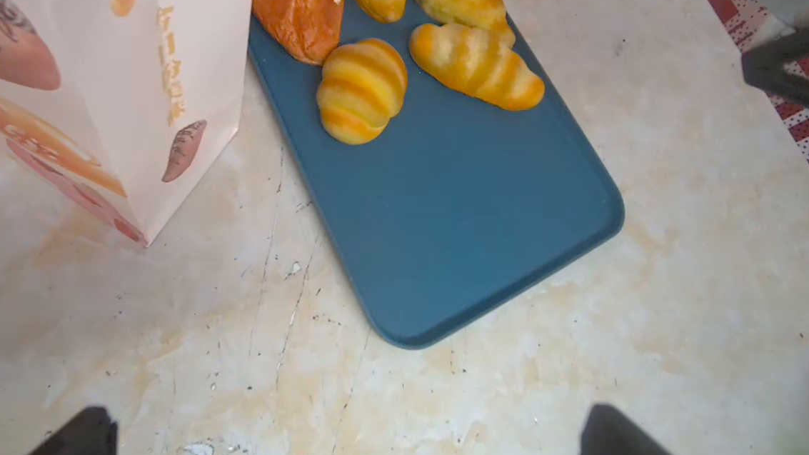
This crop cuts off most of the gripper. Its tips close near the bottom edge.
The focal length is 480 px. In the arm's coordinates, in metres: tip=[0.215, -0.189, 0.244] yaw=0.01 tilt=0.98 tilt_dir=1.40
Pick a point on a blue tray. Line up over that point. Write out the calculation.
Blue tray: at (467, 243)
Where the gripper would land: (243, 441)
Error right in the image ≈ 0.163 m
Error up in the image ≈ 0.129 m
Image right, in the arm's axes = (cos(yaw), sin(yaw)) = (cos(0.01), sin(0.01)) = (1.000, 0.010)
Image up, in the arm's axes = (-sin(yaw), cos(yaw)) = (-0.010, 1.000)
Move = error right · image right + error up · image up = 0.163 · (1.000, 0.010) + 0.129 · (-0.010, 1.000) = (0.162, 0.131) m
Goal = tip + move = (0.215, -0.189) + (0.162, 0.131) = (0.377, -0.058) m
Length of the move = √(0.162² + 0.131²) = 0.208 m
Lined up before the move (within 0.02 m)? 0.208 ≥ 0.02, so no
